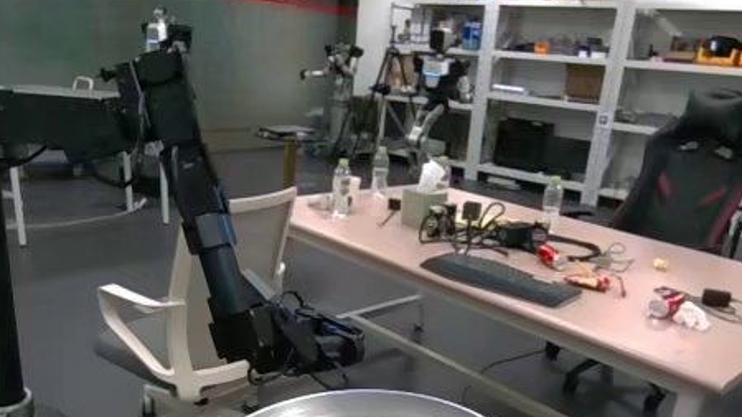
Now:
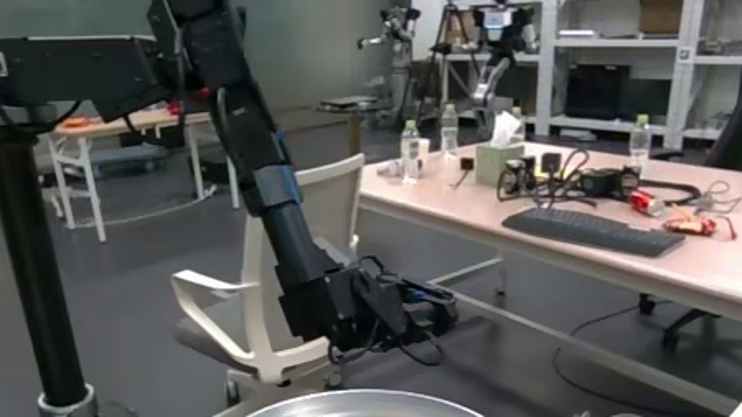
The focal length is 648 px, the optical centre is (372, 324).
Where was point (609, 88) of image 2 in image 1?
[534, 142]
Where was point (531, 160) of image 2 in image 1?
[453, 207]
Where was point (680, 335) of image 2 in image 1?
[580, 380]
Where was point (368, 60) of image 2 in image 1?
[309, 90]
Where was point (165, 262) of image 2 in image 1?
[89, 272]
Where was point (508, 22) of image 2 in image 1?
[445, 71]
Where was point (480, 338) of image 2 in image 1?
[396, 370]
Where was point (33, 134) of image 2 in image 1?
[5, 167]
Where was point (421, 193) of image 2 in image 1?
[348, 229]
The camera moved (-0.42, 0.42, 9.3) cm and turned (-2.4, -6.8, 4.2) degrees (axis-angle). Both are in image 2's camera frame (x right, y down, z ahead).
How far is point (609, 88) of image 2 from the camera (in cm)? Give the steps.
Same point in image 1: (534, 142)
Lens distortion: small
With the camera's turn undone = (534, 142) rotated by (2.4, 6.8, -4.2) degrees = (606, 90)
Parallax in x = 606 − 609 = -3 px, too small to triangulate
Depth ≈ 677.6 cm
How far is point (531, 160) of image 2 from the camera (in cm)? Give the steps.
Same point in image 1: (453, 207)
Lens distortion: small
With the camera's turn undone = (453, 207) rotated by (2.4, 6.8, -4.2) degrees = (524, 167)
Parallax in x = 524 − 531 = -7 px, too small to triangulate
Depth ≈ 213.2 cm
